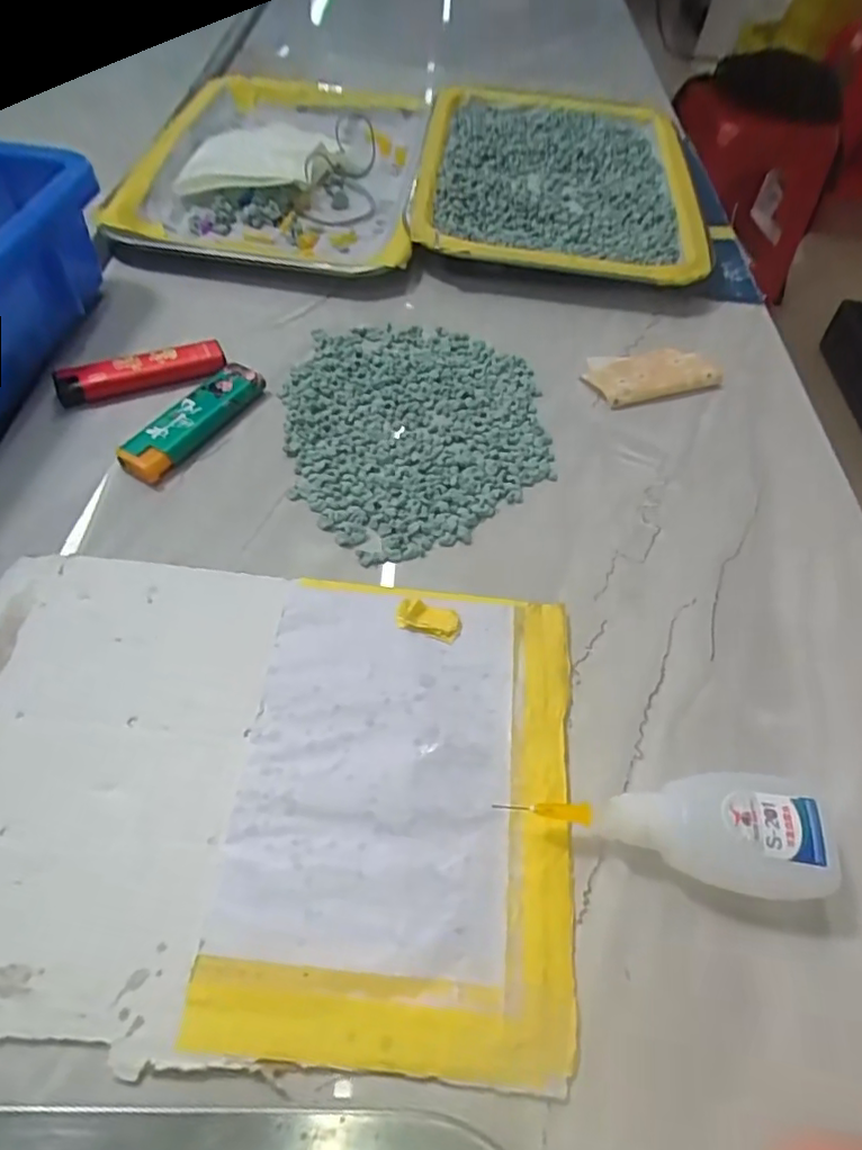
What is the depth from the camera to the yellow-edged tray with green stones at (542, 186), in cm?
45.7
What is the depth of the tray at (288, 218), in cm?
44.8
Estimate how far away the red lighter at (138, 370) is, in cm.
32.0
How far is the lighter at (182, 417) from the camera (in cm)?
30.3
